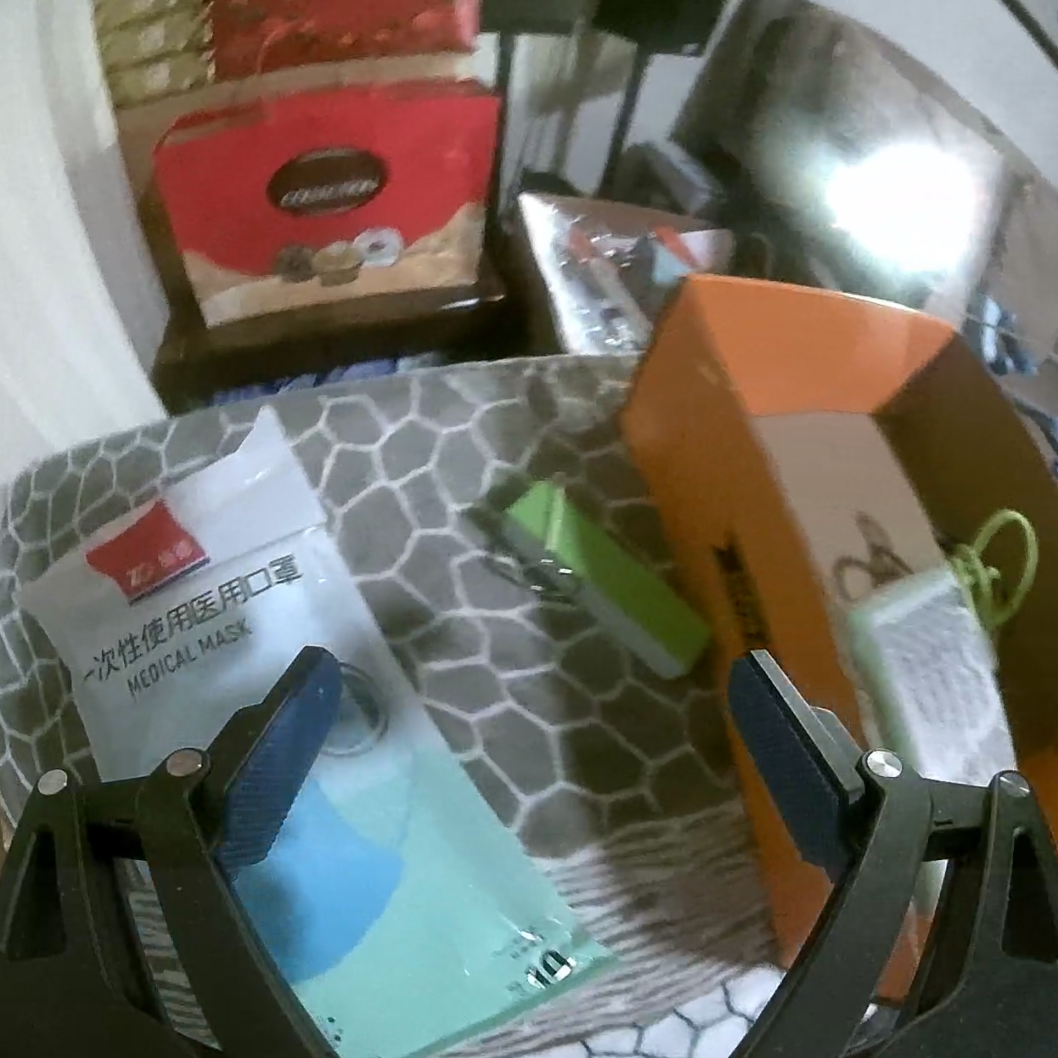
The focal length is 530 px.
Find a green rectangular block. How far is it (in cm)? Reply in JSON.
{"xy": [606, 581], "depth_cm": 20.4}
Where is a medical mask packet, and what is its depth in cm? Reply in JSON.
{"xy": [267, 644], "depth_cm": 17.1}
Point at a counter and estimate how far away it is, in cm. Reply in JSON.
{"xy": [598, 729], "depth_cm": 19.8}
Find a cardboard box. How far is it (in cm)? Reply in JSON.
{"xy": [717, 509], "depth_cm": 19.2}
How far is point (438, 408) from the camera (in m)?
0.259
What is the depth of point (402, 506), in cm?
23.1
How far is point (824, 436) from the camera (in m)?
0.299
